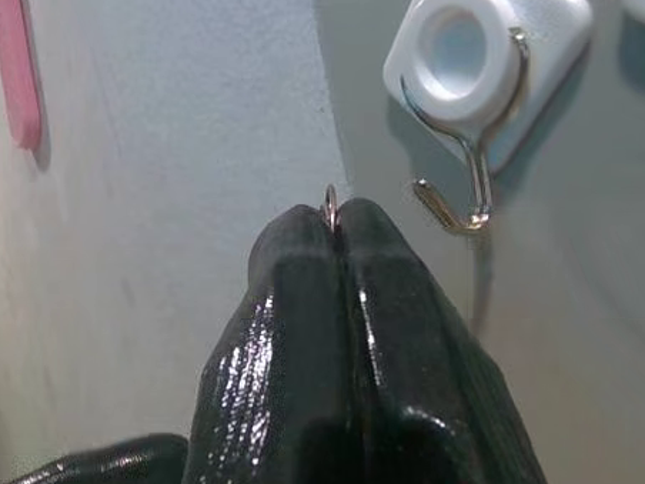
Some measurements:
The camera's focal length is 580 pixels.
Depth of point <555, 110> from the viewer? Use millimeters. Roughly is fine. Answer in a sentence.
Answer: Measured from the camera, point <555, 110> is 112 millimetres away.
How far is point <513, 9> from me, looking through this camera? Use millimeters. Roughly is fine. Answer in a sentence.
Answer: In this image, the depth of point <513, 9> is roughly 110 millimetres.
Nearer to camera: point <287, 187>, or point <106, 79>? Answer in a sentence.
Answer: In the comparison between point <287, 187> and point <106, 79>, the closer to the camera is point <287, 187>.
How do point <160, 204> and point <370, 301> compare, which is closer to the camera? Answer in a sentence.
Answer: Between point <370, 301> and point <160, 204>, the nearer to the camera turns out to be point <370, 301>.
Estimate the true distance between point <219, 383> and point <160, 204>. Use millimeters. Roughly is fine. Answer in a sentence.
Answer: From point <219, 383> to point <160, 204> it is 251 millimetres.
